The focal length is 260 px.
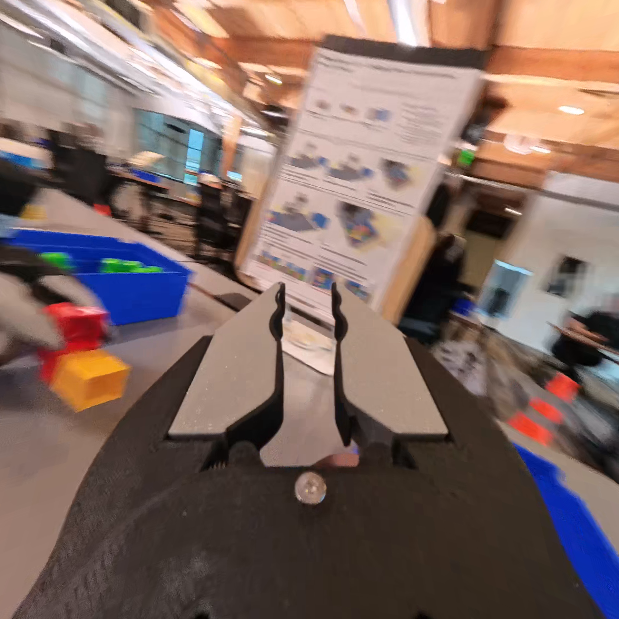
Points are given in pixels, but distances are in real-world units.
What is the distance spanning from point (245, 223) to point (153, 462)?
2.510m

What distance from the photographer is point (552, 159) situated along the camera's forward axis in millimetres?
4598

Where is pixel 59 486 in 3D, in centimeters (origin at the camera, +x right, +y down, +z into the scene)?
(-21.4, 15.1, 22.2)

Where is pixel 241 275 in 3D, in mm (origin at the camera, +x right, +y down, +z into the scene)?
(-145, -72, 553)

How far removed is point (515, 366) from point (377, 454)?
4960mm

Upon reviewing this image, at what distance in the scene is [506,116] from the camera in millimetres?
3974

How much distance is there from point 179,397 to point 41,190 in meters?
0.320

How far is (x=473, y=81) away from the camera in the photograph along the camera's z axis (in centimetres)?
39.8

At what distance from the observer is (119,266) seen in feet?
1.676

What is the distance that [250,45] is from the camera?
13.908 feet

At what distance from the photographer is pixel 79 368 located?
20.9 centimetres

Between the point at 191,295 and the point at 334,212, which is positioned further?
the point at 191,295

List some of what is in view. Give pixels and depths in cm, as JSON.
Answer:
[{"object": "yellow plastic block", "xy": [88, 378], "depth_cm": 20.2}]

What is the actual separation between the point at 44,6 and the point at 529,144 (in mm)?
7720

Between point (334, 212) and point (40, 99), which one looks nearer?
point (334, 212)

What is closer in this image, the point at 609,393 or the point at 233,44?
the point at 609,393

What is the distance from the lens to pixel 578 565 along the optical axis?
227 mm

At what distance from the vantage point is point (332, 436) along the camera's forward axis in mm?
375
